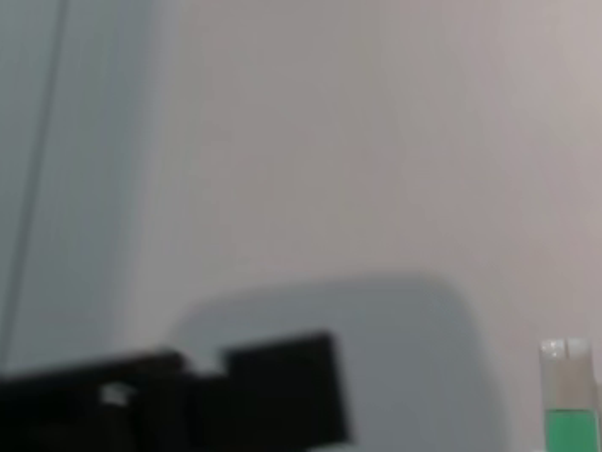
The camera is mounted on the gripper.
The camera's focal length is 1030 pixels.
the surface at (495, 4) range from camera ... 54.7 centimetres
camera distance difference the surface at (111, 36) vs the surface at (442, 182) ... 10.1 centimetres
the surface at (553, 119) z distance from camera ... 51.6 centimetres
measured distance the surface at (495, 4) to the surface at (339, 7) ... 8.8 centimetres
